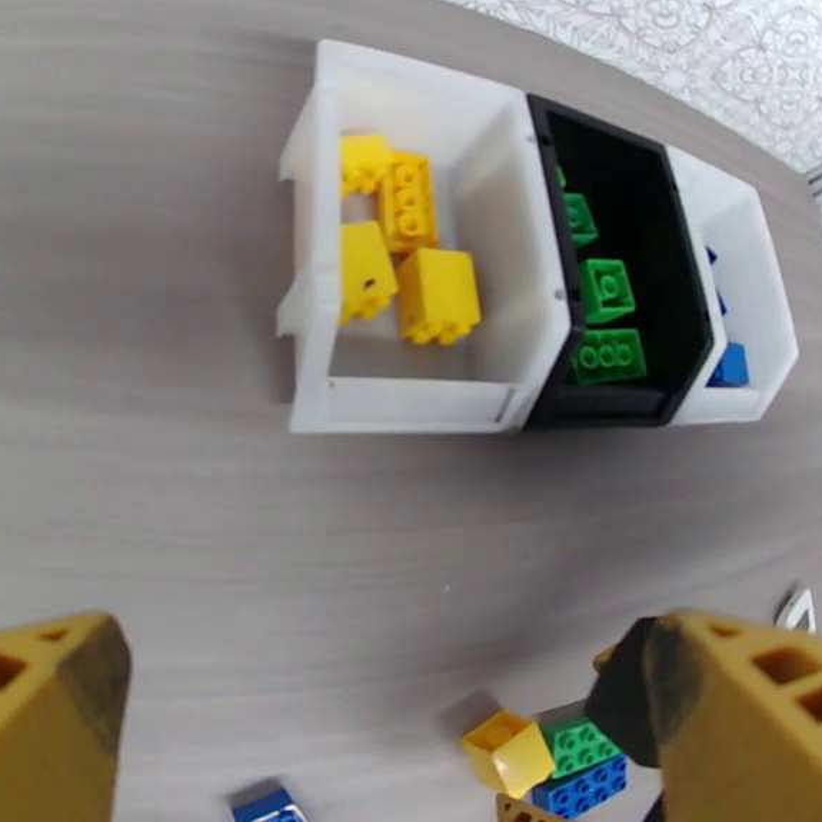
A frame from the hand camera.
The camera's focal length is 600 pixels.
### which way should the gripper go, right or left, to line up with the green brick at (576, 745)?
right

### If someone slid the green lego at (608, 298) over to the blue lego at (569, 796), would it travel up or down in the frame?
down

### For moving the green brick at (576, 745) to the green lego at (608, 298), state the direction in the image: up or down.
up

### right or left: gripper position relative to the blue lego at (569, 796) in the photo?
left

